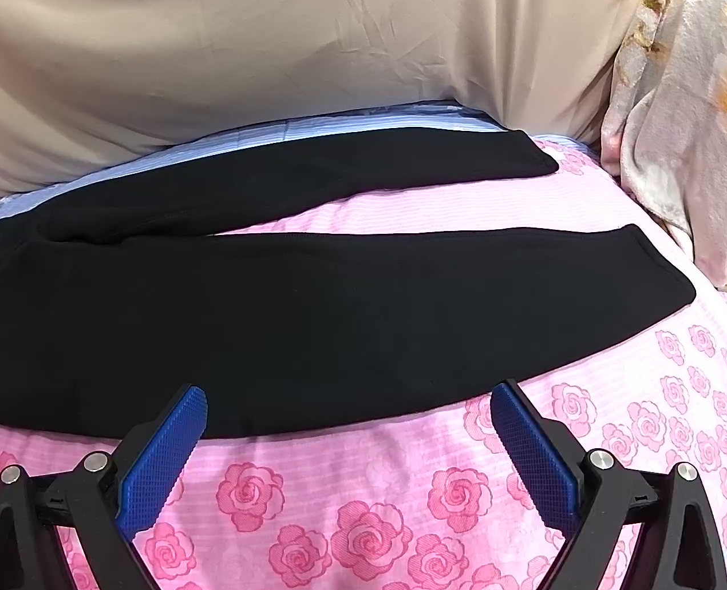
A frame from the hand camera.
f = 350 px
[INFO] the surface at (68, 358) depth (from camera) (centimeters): 17
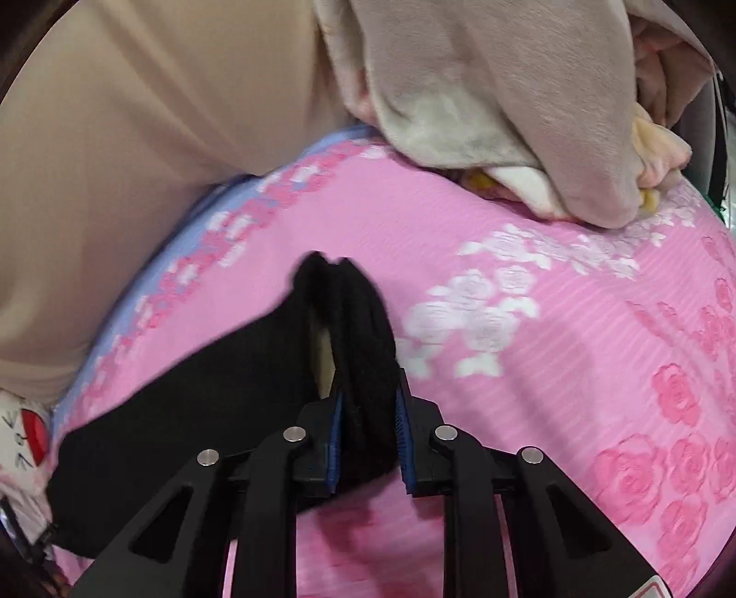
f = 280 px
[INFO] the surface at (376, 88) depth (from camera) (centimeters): 24
